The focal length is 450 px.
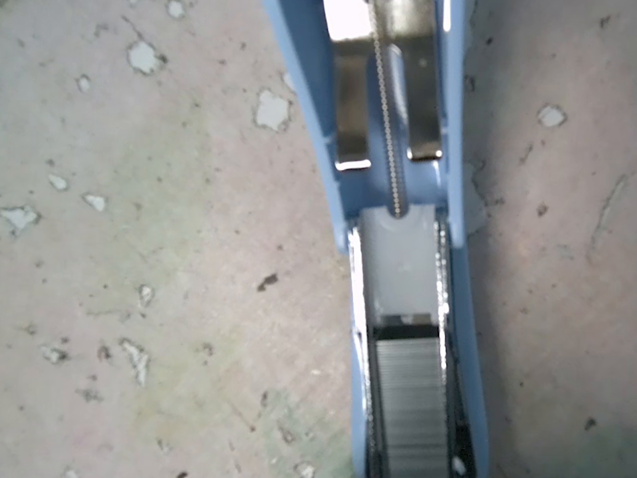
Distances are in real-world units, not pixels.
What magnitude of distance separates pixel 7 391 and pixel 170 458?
1.71 inches

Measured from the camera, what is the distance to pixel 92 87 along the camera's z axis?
11.5cm

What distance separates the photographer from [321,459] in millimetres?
103

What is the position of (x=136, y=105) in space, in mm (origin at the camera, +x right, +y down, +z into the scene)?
(-38, -27, 112)

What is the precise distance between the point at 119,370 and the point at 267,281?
42 mm

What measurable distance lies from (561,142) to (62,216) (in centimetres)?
11.2

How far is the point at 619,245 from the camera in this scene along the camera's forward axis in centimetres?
8.0

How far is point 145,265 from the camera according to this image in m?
0.114

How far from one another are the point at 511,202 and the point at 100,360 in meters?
0.100

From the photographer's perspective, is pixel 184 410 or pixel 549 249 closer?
pixel 549 249

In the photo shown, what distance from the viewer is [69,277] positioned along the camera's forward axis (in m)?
0.121

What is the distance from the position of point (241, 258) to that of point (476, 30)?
6.7 cm

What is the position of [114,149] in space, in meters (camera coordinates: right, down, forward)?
(-0.043, -0.018, 0.115)

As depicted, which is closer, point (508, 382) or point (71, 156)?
point (508, 382)

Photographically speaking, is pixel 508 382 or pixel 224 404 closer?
pixel 508 382

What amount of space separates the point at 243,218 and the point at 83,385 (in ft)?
0.183

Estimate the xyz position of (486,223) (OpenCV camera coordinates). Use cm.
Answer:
(3.5, -0.3, 8.8)

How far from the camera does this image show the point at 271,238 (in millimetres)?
104

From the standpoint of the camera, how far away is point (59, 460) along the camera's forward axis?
126 millimetres

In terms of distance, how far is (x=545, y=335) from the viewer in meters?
0.085

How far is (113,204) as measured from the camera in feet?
0.380
